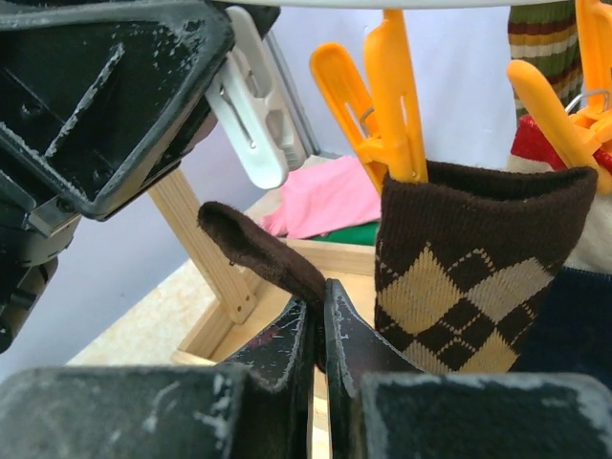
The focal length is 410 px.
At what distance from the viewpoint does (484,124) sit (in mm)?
615

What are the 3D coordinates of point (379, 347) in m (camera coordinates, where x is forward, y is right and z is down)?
(0.086, 0.015, 0.025)

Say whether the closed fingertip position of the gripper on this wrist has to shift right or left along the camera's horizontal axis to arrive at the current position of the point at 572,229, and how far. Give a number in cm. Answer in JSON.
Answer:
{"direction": "right", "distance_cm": 8.6}

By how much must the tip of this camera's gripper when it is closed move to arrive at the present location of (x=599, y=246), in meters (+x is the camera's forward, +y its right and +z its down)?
(0.010, 0.112, -0.015)

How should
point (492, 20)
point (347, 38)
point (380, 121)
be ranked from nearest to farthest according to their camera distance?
point (380, 121) → point (492, 20) → point (347, 38)

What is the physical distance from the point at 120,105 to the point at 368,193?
1.924 ft

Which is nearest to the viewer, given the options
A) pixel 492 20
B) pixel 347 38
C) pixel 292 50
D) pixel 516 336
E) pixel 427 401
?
pixel 427 401

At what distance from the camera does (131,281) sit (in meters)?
0.816

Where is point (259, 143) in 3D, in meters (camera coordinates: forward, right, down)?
(0.128, -0.014, -0.026)

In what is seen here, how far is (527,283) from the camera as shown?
0.152 metres

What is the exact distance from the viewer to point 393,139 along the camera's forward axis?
0.374ft

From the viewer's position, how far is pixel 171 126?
0.422 ft

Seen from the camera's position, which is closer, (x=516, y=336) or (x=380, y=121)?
(x=380, y=121)

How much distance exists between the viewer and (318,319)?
0.110 meters

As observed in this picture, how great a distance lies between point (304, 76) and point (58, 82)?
76.6 centimetres

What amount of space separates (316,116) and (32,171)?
799 mm

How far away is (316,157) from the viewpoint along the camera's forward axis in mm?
954

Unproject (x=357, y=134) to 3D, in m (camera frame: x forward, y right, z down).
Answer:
(0.133, 0.017, -0.031)

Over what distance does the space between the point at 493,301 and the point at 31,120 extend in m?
0.177

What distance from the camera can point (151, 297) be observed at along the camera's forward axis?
2.520 ft

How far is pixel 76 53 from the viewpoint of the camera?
0.128 m

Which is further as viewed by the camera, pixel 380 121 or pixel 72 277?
pixel 72 277

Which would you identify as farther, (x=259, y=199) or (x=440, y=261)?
(x=259, y=199)

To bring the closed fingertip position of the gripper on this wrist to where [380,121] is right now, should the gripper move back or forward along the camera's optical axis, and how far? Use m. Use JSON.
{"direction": "back", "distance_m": 0.038}

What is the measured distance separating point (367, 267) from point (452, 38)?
34.4 cm

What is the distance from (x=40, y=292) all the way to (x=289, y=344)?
0.813 feet

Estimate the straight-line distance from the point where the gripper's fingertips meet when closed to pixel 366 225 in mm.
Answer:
517
